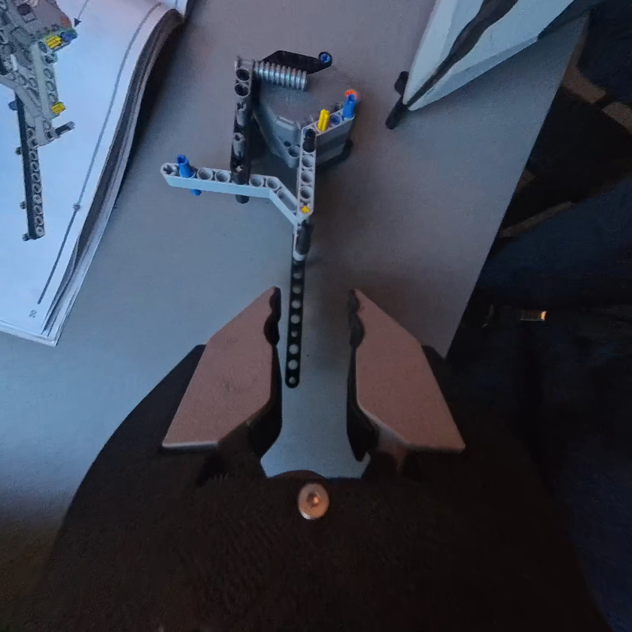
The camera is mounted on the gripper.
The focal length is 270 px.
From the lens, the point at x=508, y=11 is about thirteen centimetres away.
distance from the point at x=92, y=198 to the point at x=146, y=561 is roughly sixteen centimetres
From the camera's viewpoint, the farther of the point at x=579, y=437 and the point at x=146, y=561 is the point at x=579, y=437.
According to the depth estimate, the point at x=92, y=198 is fourteen centimetres from the camera.
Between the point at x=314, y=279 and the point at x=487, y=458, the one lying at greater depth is the point at x=314, y=279.
